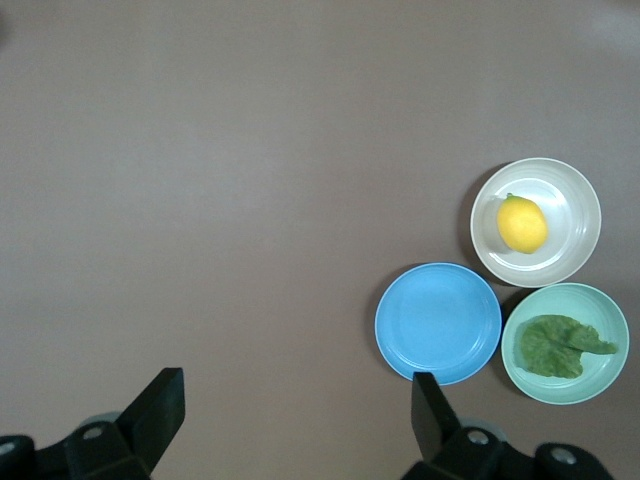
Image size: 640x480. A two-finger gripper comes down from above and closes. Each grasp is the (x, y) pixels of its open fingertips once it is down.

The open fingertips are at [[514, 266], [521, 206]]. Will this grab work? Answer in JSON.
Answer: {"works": false, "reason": "finger_hits_object"}

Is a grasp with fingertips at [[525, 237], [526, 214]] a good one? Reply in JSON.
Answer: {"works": false, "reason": "too_narrow"}

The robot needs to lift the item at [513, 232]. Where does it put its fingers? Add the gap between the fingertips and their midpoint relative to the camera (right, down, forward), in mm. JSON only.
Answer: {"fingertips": [[514, 254], [523, 194]], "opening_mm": 90, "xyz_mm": [290, -29, 570]}

